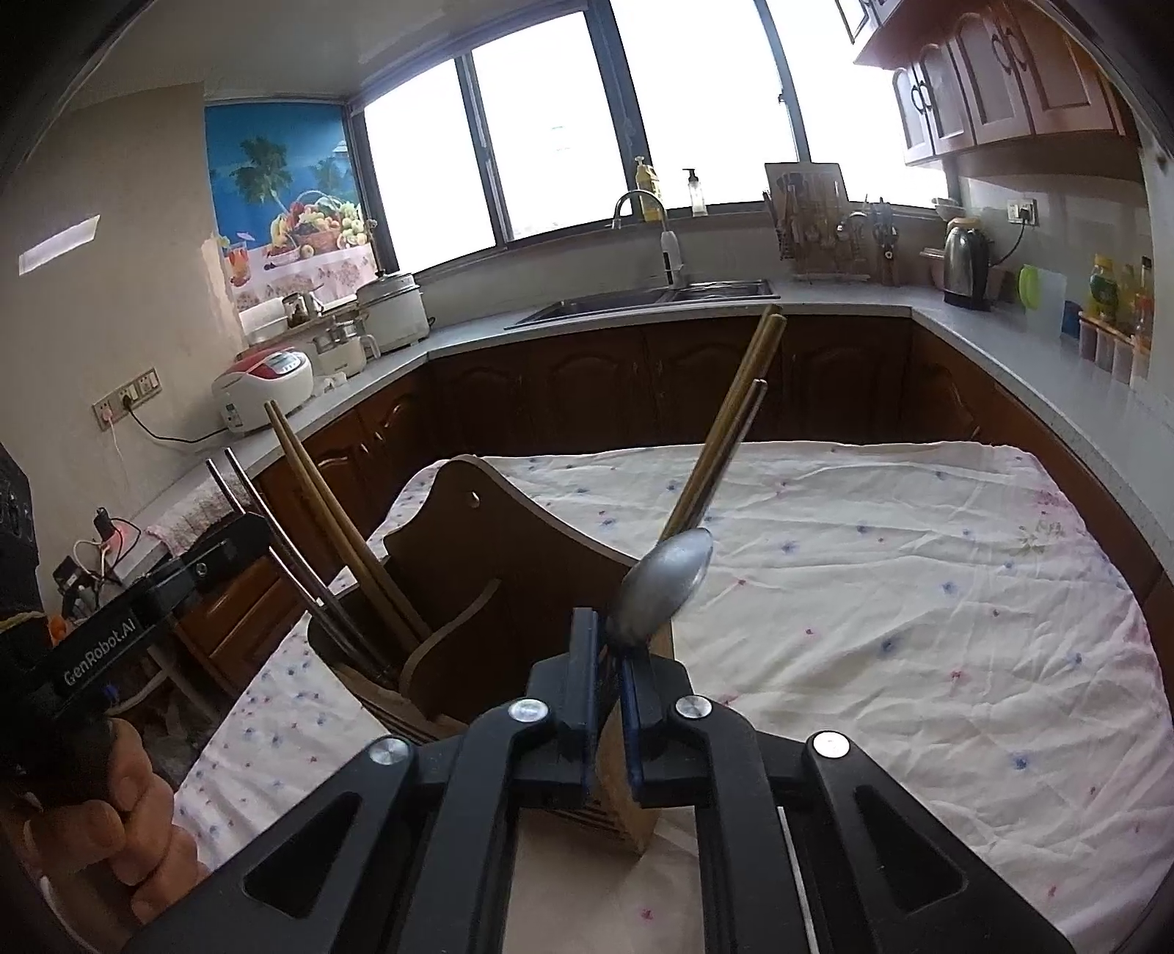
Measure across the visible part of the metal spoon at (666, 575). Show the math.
True size ≈ 3.6 cm
Edges: (608, 641), (708, 530)
Size in the image = √((708 − 608)² + (641 − 530)²) = 149 px
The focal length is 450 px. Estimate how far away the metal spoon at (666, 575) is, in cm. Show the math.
Distance = focal length × true size / size in the image = 450 × 3.6 / 149 = 10.9 cm
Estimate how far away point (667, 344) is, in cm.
111.0
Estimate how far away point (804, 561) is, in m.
0.325
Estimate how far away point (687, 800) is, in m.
0.068
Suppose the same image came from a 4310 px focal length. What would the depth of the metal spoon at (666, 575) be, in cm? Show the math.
Distance = focal length × true size / size in the image = 4310 × 3.6 / 149 = 104.1 cm
